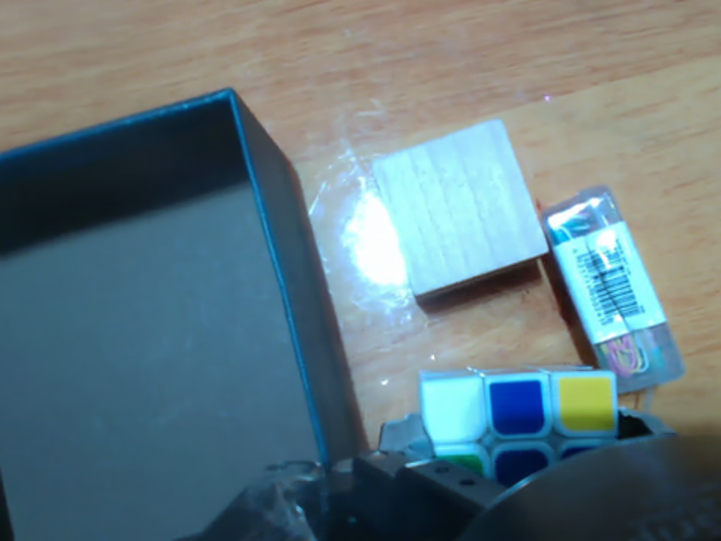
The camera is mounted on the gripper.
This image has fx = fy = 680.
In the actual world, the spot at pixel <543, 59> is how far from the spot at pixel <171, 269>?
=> 17.8cm
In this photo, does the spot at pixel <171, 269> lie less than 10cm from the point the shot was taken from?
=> no
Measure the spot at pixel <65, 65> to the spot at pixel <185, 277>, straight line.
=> 10.8cm
